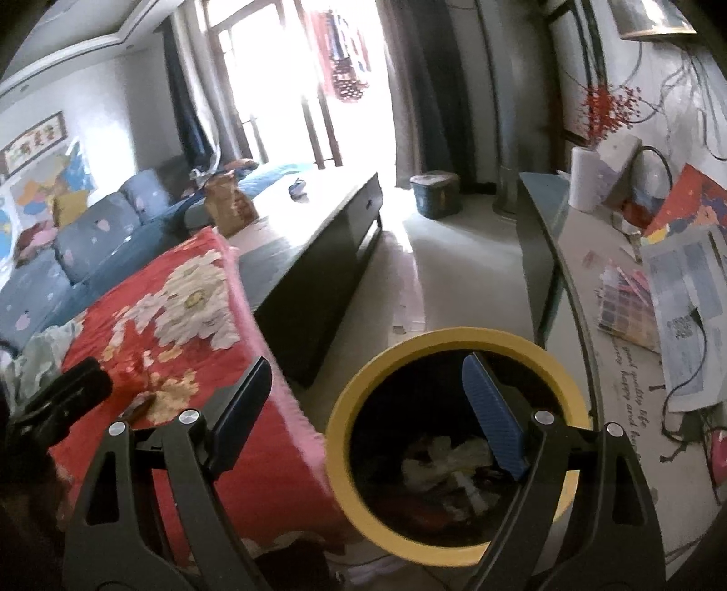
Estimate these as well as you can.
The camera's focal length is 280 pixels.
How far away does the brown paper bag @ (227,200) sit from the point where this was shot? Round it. 1.00m
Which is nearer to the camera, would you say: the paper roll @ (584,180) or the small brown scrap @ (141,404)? the small brown scrap
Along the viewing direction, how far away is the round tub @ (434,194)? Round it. 1.60m
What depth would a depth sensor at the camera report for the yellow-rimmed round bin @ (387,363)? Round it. 0.32m
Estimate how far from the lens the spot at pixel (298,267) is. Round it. 0.77m
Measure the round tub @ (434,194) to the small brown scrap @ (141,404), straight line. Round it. 1.69m
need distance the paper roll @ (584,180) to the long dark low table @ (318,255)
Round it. 0.88m
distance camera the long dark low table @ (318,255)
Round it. 0.89m
